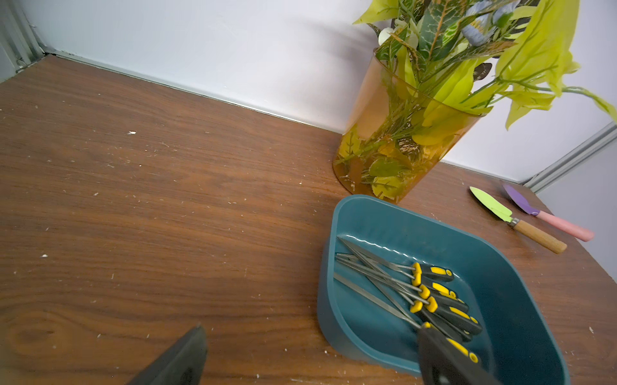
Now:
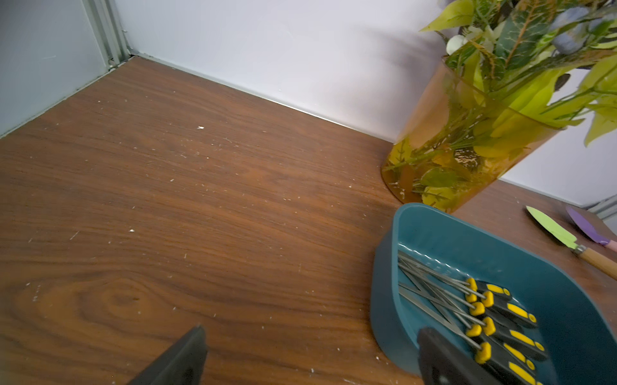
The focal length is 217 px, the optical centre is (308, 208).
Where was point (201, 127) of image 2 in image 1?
[132, 132]
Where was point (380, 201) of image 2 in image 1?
[331, 195]
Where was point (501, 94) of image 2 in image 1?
[430, 84]
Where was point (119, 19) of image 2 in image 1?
[21, 10]
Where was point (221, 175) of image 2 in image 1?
[157, 183]
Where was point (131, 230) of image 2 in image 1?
[44, 255]
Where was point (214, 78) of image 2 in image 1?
[150, 76]
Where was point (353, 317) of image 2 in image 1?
[302, 315]
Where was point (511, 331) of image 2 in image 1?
[451, 308]
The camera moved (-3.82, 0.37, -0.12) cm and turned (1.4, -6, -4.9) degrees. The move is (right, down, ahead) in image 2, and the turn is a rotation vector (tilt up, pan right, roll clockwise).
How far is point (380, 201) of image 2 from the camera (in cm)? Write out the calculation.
Same point in image 1: (331, 195)
Lens distortion: small
With the camera's turn undone = (331, 195) rotated by (-1.4, 6, 4.9) degrees = (355, 203)
Parallax in x = 355 - 380 = -25 px
Pixels from centre = 355 - 308 = 47 px
Depth = (focal length * move right - pixels from centre * move ahead) / parallax = (217 * (-3.82) - 47 * (-0.12)) / (-25) = (-828.94 - (-5.64)) / (-25) = -823.3 / (-25) = 32.9 cm
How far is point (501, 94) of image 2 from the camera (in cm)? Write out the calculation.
Same point in image 1: (430, 84)
Lens distortion: small, but non-square pixels can throw off triangulation
Depth ≈ 25.3 cm
